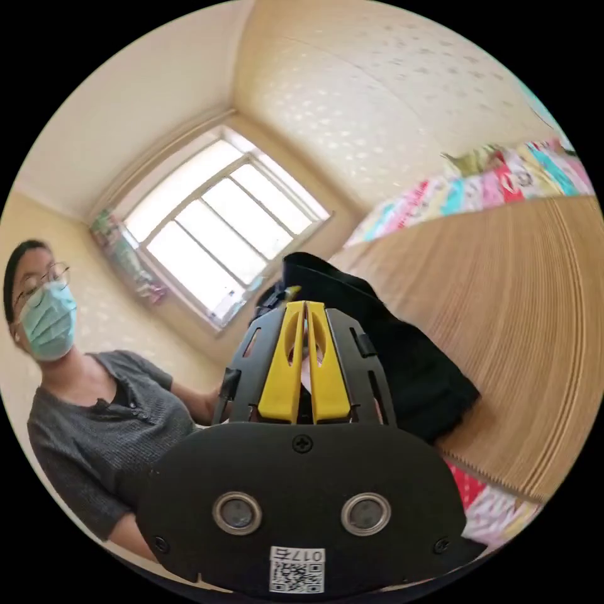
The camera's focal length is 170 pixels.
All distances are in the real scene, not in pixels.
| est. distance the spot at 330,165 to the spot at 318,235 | 0.78 m |
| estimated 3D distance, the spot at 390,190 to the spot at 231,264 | 1.72 m |
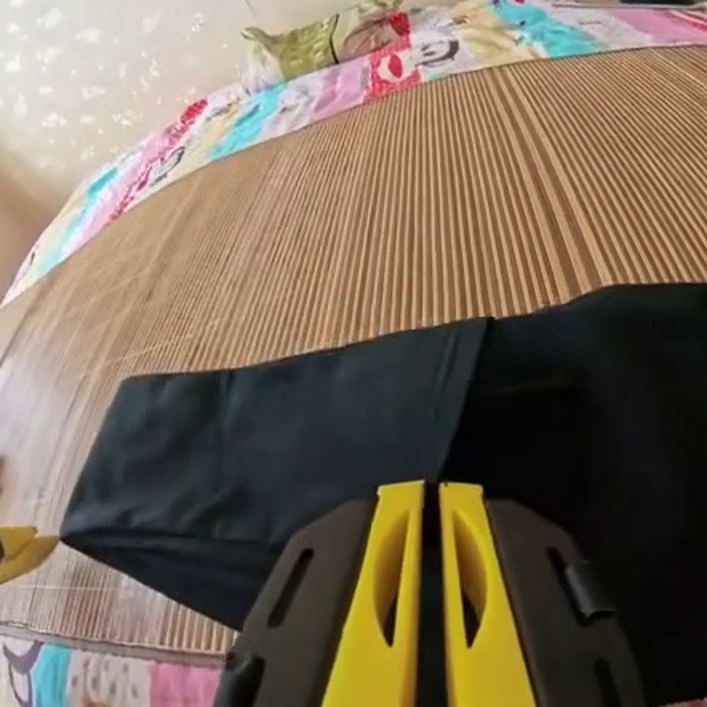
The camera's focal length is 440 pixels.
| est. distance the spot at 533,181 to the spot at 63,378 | 0.59 m |
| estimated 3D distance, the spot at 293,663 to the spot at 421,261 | 0.33 m |
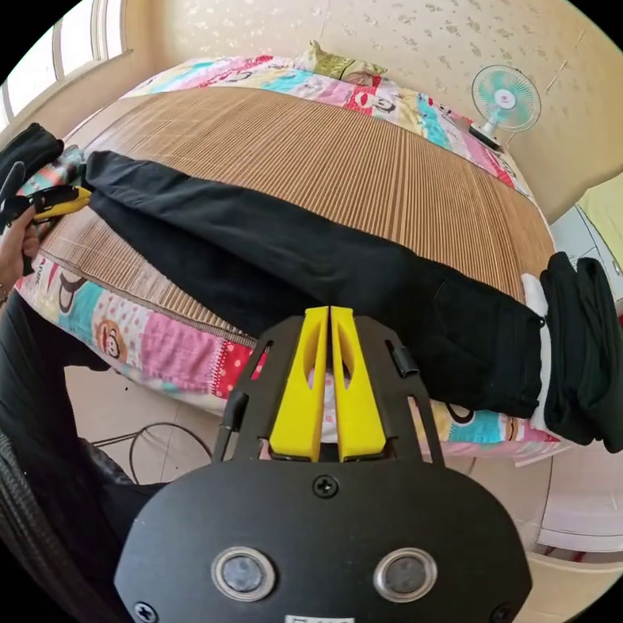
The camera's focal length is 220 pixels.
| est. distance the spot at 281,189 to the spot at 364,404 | 0.38 m |
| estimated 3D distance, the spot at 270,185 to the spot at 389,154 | 0.33 m |
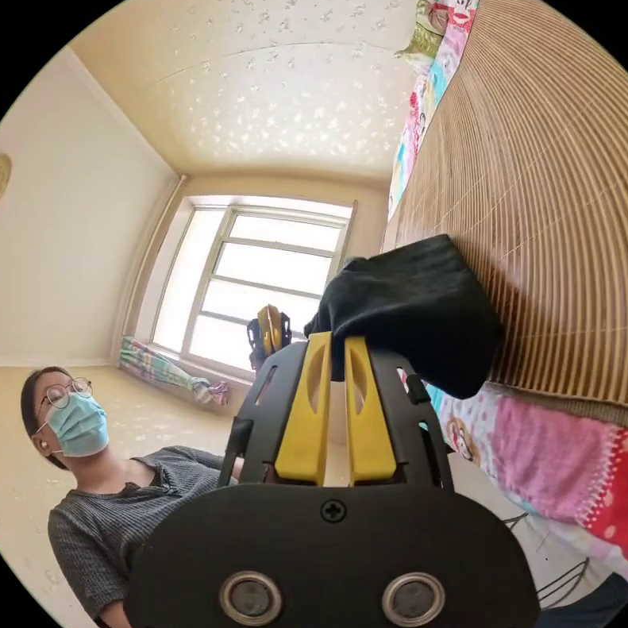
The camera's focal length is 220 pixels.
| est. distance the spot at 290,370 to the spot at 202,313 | 2.30 m |
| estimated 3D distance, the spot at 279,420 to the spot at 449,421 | 0.21 m |
